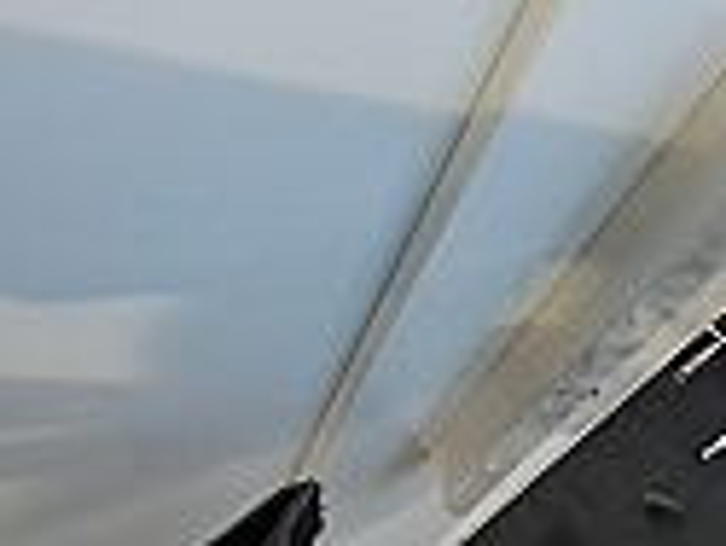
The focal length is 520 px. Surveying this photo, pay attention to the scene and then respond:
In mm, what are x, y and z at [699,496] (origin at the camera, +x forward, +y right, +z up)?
(1420, 959, -637)

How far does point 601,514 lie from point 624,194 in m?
1.432

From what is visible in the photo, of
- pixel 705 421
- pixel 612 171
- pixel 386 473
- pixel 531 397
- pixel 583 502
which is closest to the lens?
pixel 612 171

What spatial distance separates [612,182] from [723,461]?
1854mm

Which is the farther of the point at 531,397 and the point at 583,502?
the point at 583,502

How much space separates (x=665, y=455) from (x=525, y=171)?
172.6cm

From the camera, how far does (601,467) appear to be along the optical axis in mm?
1395

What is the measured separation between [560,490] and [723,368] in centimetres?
105.8

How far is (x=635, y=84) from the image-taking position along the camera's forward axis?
0.345 feet

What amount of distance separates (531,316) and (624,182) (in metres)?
0.053

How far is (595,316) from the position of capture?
0.142m

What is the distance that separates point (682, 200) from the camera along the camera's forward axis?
0.397 ft

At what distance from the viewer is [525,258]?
0.140 metres

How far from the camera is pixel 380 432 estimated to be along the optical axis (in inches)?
7.61

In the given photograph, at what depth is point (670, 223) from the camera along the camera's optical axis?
123 mm

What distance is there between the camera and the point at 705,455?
60.55 inches

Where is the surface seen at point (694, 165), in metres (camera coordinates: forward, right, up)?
(0.119, 0.077, 0.025)

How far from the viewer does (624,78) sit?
0.333 ft

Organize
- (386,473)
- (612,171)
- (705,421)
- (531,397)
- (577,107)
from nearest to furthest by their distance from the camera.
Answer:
(577,107) < (612,171) < (531,397) < (386,473) < (705,421)

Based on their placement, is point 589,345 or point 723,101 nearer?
point 723,101

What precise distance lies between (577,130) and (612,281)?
5.0cm

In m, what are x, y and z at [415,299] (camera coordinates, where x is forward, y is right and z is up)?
(0.129, 0.013, -0.007)

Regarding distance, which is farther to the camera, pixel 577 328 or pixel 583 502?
pixel 583 502
